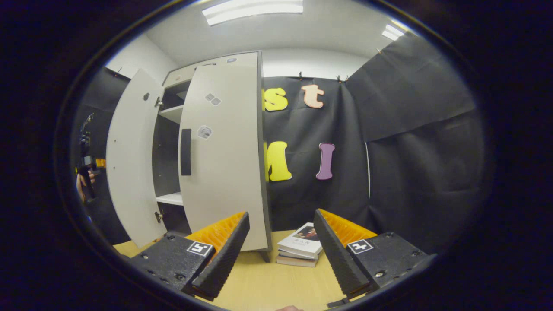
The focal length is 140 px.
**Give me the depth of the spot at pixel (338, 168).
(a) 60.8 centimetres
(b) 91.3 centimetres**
(b) 91.3 centimetres

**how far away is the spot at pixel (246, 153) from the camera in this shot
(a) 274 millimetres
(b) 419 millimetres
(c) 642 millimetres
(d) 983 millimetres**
(b) 419 millimetres

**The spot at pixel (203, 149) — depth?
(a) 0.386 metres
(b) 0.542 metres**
(a) 0.386 metres

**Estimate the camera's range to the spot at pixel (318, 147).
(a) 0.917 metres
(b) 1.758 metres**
(a) 0.917 metres

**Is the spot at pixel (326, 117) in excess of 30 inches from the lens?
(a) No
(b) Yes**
(b) Yes

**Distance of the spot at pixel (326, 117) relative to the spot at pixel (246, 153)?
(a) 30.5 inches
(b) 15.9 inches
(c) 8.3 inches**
(a) 30.5 inches

